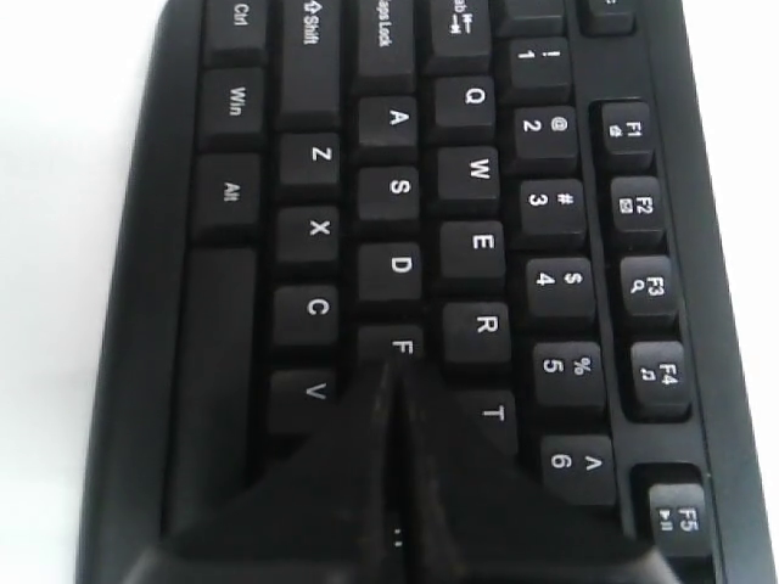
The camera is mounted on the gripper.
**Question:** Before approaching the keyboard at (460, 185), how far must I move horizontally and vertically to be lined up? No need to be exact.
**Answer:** Move 0.02 m right and 0.04 m up.

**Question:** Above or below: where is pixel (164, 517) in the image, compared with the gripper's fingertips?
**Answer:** In the image, pixel (164, 517) is below the gripper's fingertips.

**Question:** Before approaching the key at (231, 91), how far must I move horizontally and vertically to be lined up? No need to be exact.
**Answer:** Move 0.04 m left and 0.06 m up.

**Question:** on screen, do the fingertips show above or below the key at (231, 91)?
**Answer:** The fingertips appear below the key at (231, 91) in the picture.

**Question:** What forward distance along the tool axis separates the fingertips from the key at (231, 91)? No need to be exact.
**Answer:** About 0.06 m, forward only.

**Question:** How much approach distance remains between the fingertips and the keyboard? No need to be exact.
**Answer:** Something like 0.04 m.

